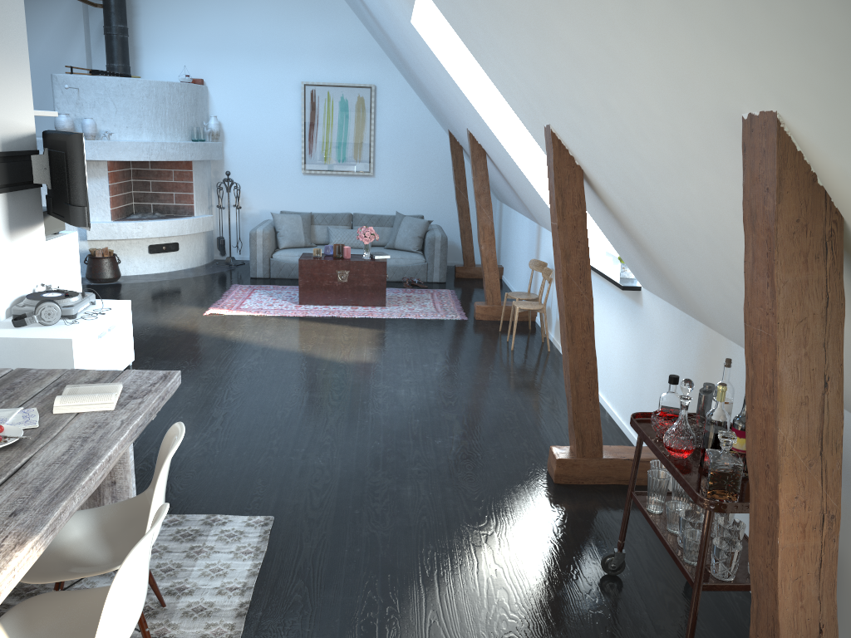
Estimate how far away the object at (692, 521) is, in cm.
262.7
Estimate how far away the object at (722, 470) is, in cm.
233.6
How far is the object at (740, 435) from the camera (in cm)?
247.9
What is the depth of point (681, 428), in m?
2.56
